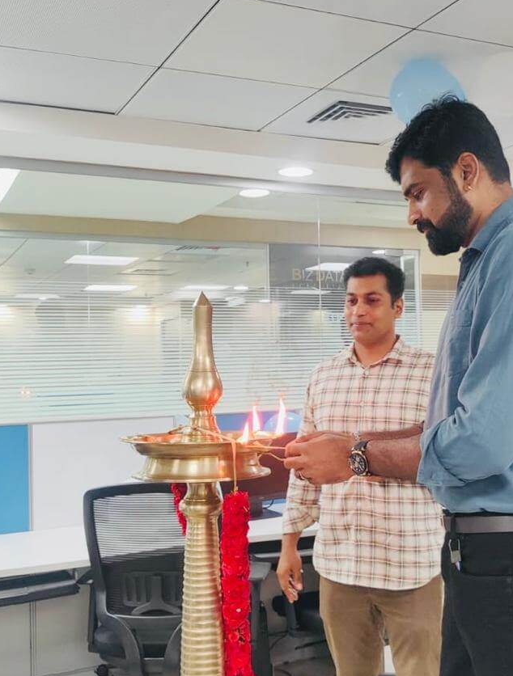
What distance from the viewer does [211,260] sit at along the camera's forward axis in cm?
424

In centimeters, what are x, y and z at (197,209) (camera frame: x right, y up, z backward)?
(-31, 67, -422)

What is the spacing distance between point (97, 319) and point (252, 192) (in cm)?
109

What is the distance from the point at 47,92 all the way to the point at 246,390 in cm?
183

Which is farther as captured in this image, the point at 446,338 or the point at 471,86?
the point at 471,86

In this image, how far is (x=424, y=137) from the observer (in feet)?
4.45

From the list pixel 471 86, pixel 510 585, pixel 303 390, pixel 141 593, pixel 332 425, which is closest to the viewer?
pixel 510 585

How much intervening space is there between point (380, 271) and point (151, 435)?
3.35ft

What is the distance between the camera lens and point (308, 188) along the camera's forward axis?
14.0 feet

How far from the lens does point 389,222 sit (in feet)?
15.5

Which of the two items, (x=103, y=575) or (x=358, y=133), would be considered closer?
(x=103, y=575)

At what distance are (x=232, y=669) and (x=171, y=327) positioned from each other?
2726mm

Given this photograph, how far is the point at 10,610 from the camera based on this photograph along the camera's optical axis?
2.84m

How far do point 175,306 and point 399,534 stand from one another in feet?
7.71

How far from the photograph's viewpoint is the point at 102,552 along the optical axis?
7.98ft

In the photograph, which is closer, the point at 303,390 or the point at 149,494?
the point at 149,494

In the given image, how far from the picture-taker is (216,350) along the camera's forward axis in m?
4.25

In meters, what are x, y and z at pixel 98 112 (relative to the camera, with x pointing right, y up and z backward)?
(-0.66, 0.94, -3.40)

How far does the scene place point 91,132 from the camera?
3.38m

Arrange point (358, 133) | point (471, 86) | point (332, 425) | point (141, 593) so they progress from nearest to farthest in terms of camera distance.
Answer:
point (332, 425) < point (141, 593) < point (471, 86) < point (358, 133)

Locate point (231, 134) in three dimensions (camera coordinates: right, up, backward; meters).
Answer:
(-0.11, 0.92, -3.65)

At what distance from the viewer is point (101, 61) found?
112 inches

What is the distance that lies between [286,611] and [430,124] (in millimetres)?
2063
